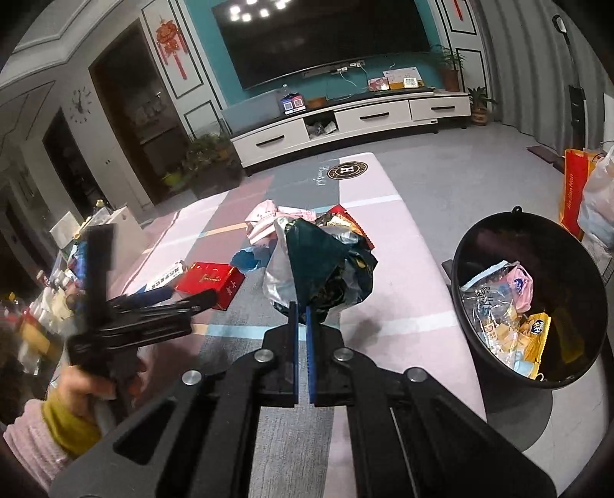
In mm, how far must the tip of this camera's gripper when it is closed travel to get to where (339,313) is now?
97

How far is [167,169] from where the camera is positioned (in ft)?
9.151

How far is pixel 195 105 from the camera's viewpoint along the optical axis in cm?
172.6

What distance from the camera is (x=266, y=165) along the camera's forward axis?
1.870 m

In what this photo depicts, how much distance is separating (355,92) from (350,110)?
0.331 metres

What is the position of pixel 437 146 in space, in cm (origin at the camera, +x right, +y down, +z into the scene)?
(95.4, -73.4, 137.8)

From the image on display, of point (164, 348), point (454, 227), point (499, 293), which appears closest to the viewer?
point (499, 293)

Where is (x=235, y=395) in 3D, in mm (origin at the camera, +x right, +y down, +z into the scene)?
(-21, 46, 61)

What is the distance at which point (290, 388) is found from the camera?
7.0 cm

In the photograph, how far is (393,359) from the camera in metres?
0.167

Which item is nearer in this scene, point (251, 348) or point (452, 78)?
point (251, 348)

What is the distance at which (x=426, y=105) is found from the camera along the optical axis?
141.9 centimetres

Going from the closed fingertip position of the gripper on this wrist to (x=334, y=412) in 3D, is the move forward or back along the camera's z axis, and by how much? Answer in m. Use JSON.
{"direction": "forward", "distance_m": 0.020}

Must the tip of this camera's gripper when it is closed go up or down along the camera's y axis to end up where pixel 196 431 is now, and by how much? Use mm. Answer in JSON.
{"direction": "down", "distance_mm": 20}

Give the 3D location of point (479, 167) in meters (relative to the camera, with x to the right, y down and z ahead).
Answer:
(1.037, -0.486, 1.055)

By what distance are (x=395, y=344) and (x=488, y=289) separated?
0.142m

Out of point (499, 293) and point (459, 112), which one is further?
point (459, 112)

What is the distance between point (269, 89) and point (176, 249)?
1.836m

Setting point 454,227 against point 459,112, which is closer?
point 454,227

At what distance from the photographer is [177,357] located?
22.9 cm

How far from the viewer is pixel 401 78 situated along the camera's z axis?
150.0cm

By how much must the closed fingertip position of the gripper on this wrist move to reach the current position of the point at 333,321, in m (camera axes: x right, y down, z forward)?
(0.026, 0.032, 0.085)

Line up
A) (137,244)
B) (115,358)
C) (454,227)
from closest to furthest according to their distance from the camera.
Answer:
(115,358), (137,244), (454,227)

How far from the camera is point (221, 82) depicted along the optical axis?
5.269 ft

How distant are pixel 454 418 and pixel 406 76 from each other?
225.7cm

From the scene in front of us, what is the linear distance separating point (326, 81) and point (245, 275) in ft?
6.410

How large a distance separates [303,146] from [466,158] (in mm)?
1204
